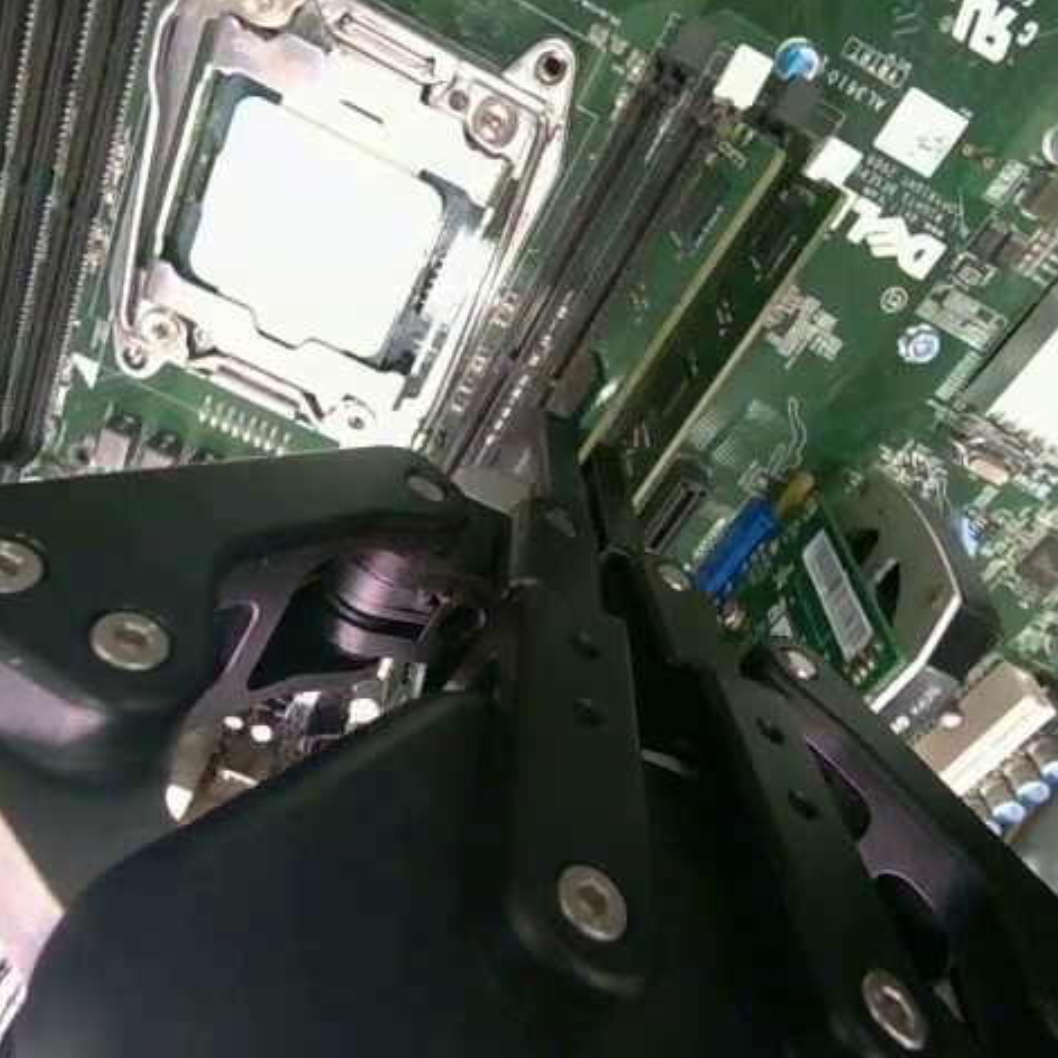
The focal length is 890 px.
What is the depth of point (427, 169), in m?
0.17
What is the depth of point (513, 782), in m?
0.07
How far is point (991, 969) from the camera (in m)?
0.09
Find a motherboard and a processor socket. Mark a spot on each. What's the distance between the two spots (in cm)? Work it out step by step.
Motherboard: pixel (852, 250), depth ~ 17.6 cm
Processor socket: pixel (349, 192), depth ~ 17.2 cm
Difference in the image plane ~ 10.0 cm
Depth difference = 17.6 - 17.2 = 0.4 cm
Distance = sqrt(difference in the image plane**2 + depth difference**2) = sqrt(10.0**2 + 0.4**2) = 10.0 cm
